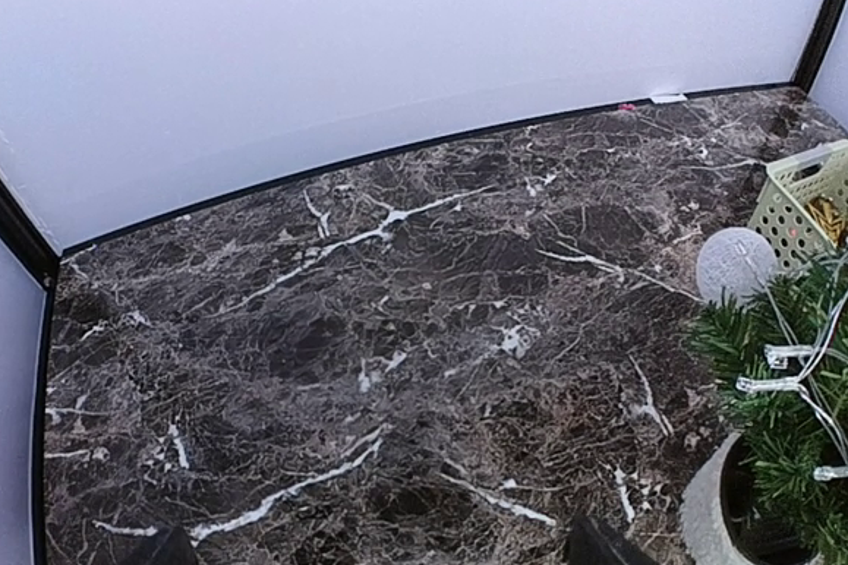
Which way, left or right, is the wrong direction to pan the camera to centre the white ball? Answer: Left
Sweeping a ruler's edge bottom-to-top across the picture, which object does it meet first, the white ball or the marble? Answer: The marble
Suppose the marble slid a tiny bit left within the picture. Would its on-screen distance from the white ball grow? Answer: Yes
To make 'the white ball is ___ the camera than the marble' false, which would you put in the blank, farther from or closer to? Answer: Farther from
